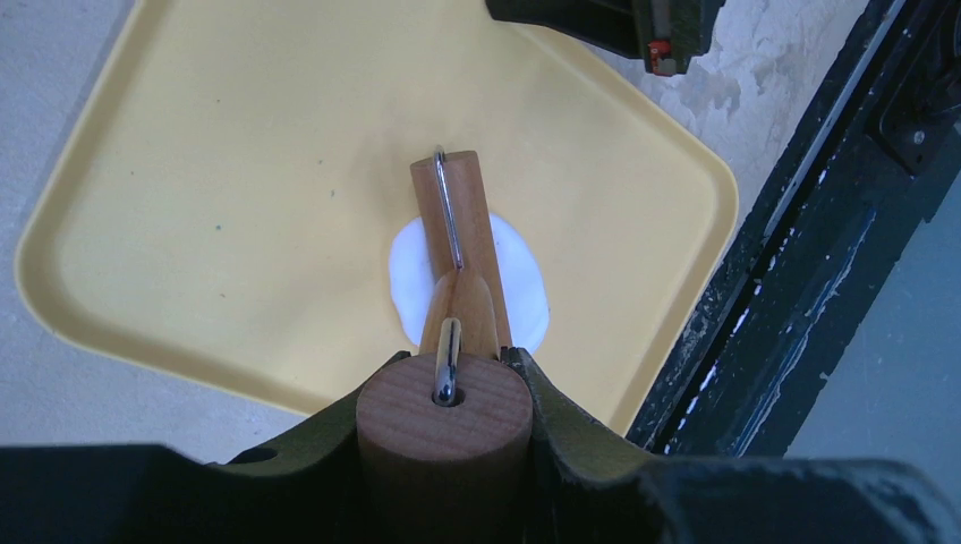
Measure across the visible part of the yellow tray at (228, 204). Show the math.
Real size ≈ 34.6 cm
Opposite edges: (49, 184), (731, 227)
Size in pixels = √((731 - 49)² + (227 - 184)²) = 683 px
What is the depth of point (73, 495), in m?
0.032
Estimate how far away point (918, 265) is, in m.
0.384
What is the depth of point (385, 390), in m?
0.091
